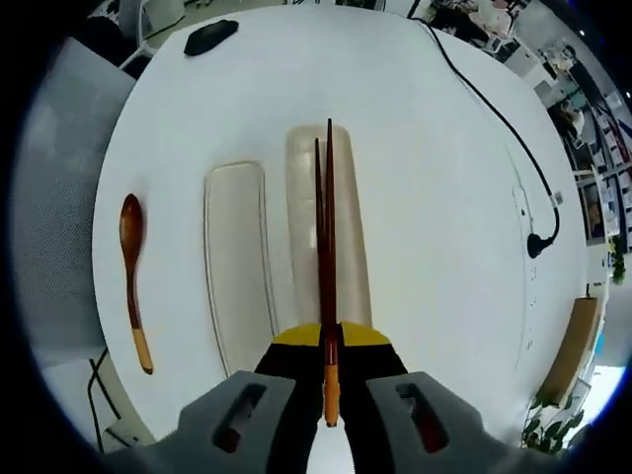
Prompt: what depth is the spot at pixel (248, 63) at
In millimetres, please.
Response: 188 mm

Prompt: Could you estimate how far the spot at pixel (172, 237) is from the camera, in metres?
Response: 0.149 m

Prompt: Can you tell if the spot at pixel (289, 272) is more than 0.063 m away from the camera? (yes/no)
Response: yes

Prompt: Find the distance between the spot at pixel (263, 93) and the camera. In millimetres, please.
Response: 182 mm

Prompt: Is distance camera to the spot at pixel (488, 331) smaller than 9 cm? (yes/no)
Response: no

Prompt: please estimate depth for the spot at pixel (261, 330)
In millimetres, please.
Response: 146 mm

